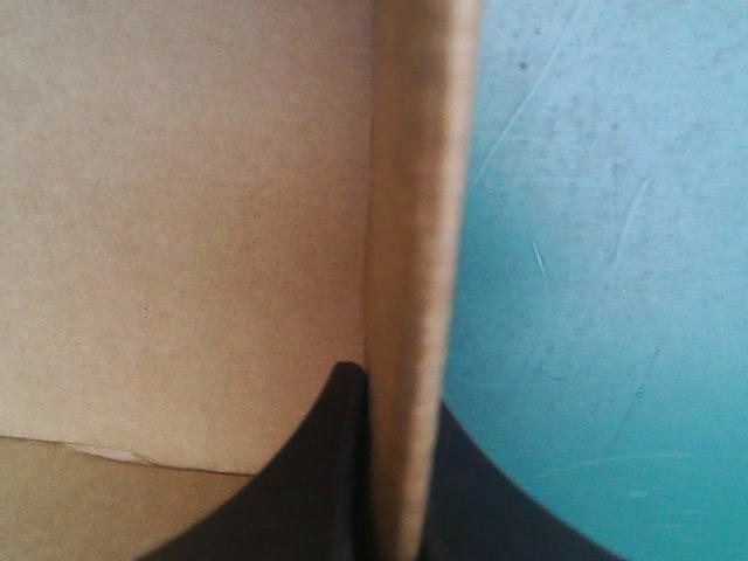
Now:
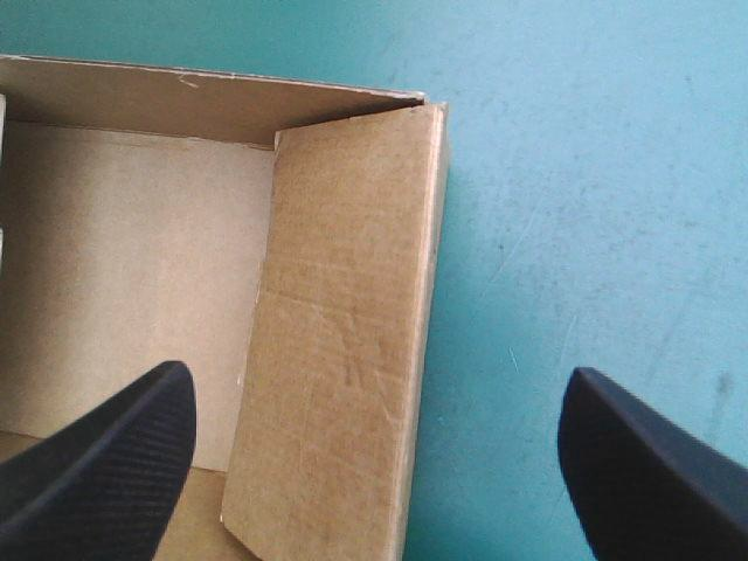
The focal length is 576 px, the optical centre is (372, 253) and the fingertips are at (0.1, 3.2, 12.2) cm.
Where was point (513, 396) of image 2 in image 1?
[536, 316]
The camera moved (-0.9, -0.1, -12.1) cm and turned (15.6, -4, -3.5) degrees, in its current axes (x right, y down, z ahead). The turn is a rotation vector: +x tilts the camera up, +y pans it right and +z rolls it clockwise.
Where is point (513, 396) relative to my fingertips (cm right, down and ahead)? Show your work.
Same point in image 1: (536, 316)
Lens distortion: small
With the camera's turn undone = (536, 316) rotated by (-15.6, 4, 3.5) degrees = (585, 500)
Shift in y = 500 - 396 = 104 px
Pixels from centre = 500 - 253 = 247 px
Depth = (focal length · move down - pixels from centre · move ahead) / shift = (576 · (-0.1) - 247 · (-12.1)) / 104 = (-57.6 - (-2988.7)) / 104 = 2931.1 / 104 = 28.2 cm
Right of the camera = (x - centre x) · depth / focal length = (513 - 372) · 28.2 / 576 = 6.9 cm
Down from the camera = (y - centre y) · depth / focal length = (396 - 253) · 28.2 / 576 = 7.0 cm
Offset = (right, down, depth) - fingertips = (6.9, 7.0, 28.2) - (0.1, 3.2, 12.2) = (6.8, 3.8, 16.0) cm
Between the fingers? no
